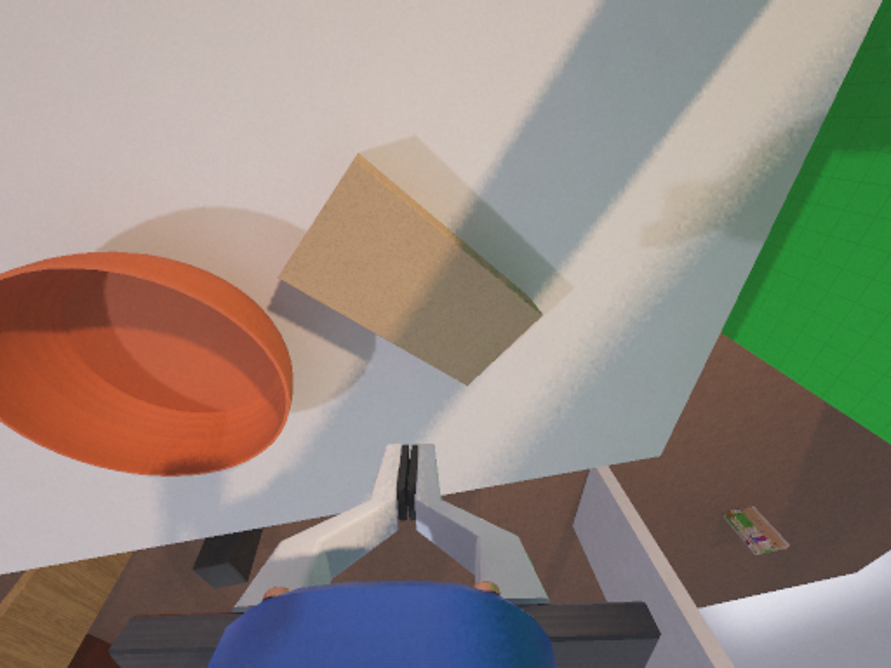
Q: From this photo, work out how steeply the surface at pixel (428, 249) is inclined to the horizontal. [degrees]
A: 0
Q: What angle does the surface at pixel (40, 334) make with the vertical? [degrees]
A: 28
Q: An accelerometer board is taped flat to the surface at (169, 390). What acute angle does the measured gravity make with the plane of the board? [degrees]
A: 90
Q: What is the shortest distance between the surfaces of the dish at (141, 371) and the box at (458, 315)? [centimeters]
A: 2.3
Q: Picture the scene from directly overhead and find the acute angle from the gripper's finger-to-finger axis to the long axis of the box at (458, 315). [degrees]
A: 41
